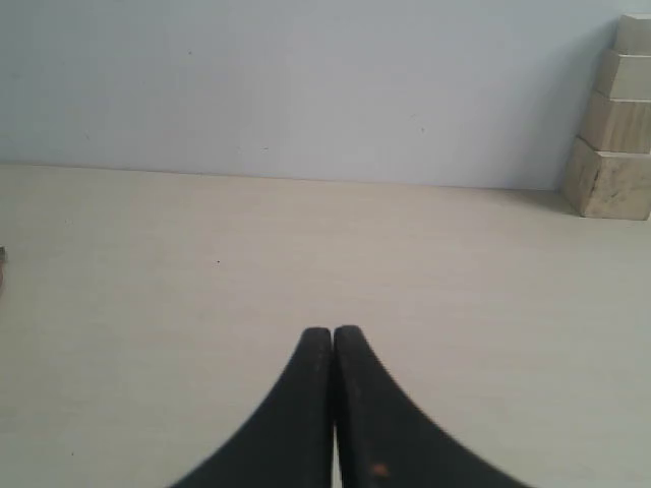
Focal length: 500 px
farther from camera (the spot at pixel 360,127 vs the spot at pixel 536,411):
spot at pixel 360,127
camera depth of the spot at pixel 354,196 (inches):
25
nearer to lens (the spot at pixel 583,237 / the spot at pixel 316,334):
spot at pixel 316,334
